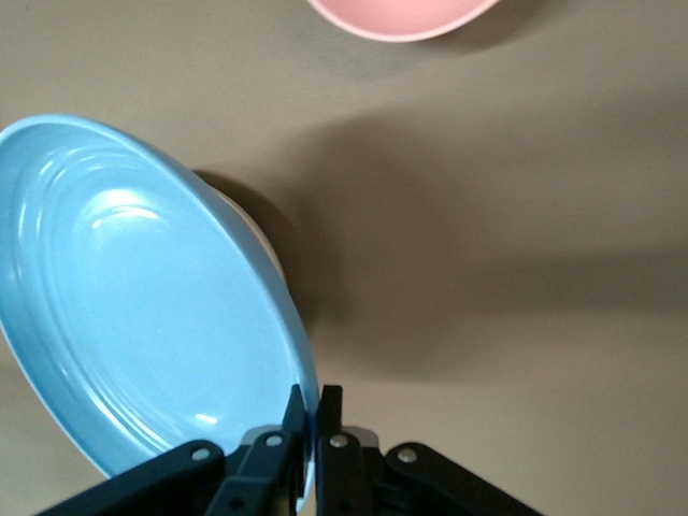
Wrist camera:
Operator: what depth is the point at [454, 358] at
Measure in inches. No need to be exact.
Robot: 13 in
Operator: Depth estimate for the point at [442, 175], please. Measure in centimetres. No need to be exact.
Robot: 27 cm
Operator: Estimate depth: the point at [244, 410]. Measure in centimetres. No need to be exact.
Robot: 19 cm
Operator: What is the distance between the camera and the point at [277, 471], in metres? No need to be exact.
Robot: 0.10 m
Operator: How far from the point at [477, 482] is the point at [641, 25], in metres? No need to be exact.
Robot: 0.23 m
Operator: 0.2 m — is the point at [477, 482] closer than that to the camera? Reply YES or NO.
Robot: YES
